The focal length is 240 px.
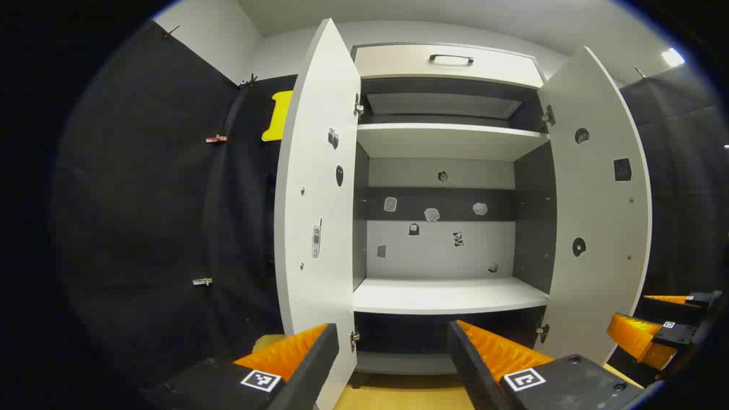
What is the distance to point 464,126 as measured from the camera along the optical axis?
1.577 ft

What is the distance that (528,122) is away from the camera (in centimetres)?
51.2

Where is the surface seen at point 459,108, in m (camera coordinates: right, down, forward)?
(0.300, -0.364, 0.655)

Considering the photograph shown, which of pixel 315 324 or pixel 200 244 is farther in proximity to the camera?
pixel 200 244

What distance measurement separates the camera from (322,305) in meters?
0.311

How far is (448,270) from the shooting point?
2.249ft

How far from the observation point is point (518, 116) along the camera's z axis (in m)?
0.569

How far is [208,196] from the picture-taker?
883 millimetres

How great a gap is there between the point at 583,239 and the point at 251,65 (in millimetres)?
1718

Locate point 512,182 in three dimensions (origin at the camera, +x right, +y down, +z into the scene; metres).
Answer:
(0.491, -0.094, 0.664)

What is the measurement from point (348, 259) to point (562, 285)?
0.454 meters

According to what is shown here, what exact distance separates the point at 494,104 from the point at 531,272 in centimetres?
58.4

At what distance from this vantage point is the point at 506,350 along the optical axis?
0.264ft

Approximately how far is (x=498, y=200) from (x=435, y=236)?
0.835ft

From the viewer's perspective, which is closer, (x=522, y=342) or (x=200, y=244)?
(x=522, y=342)

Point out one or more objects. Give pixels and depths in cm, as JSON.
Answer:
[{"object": "handle", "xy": [450, 57], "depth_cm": 45.4}, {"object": "white shoe cabinet", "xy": [448, 141], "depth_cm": 57.1}]

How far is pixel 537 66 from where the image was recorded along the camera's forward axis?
1.299ft

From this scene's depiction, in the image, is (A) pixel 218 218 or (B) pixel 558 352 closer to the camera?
(B) pixel 558 352
